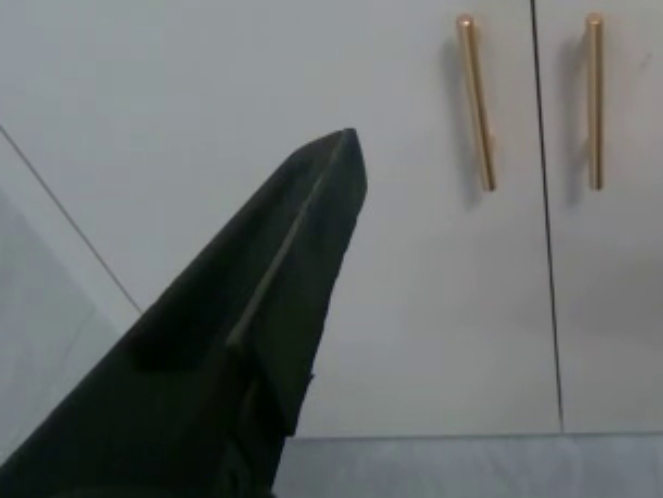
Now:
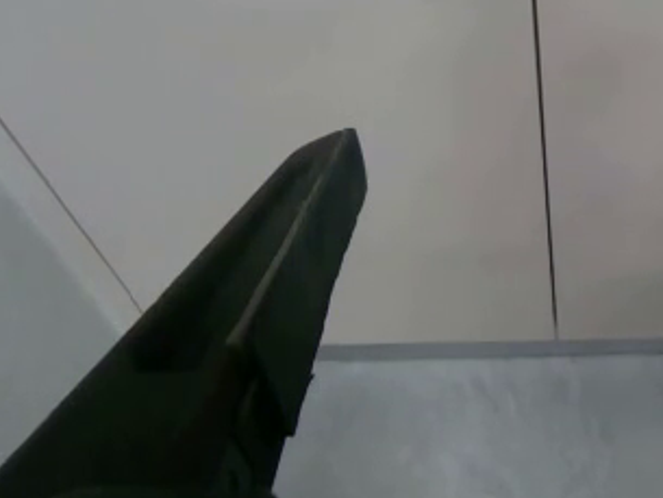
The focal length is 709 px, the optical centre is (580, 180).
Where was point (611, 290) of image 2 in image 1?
[608, 398]
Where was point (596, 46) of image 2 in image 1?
[595, 245]
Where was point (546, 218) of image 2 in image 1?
[555, 351]
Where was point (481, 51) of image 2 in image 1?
[505, 247]
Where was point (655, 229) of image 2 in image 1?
[643, 358]
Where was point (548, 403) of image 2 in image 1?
[555, 479]
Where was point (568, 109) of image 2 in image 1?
[573, 283]
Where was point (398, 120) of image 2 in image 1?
[439, 289]
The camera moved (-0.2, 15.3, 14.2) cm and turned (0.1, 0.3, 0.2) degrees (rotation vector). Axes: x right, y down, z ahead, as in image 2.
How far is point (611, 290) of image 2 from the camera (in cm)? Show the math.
Same point in image 1: (608, 398)
Lens distortion: small
With the camera's turn undone = (608, 398) rotated by (-0.1, -0.3, -0.2) degrees = (605, 399)
Shift in y = 399 - 290 = 109 px
Pixels from centre = 399 - 180 = 219 px
Depth = (focal length × move down - pixels from centre × move ahead) / shift = (709 × 15.3 - 219 × 14.2) / 109 = (10847.7 - 3109.8) / 109 = 7737.9 / 109 = 71.0 cm
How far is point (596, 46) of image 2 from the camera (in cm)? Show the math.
Same point in image 1: (595, 245)
Lens distortion: small
With the camera's turn undone = (595, 245) rotated by (-0.1, -0.3, -0.2) degrees = (592, 246)
Shift in y = 246 - 46 = 200 px
Pixels from centre = 246 - 180 = 66 px
Depth = (focal length × move down - pixels from centre × move ahead) / shift = (709 × 15.3 - 66 × 14.2) / 200 = (10847.7 - 937.2) / 200 = 9910.5 / 200 = 49.6 cm
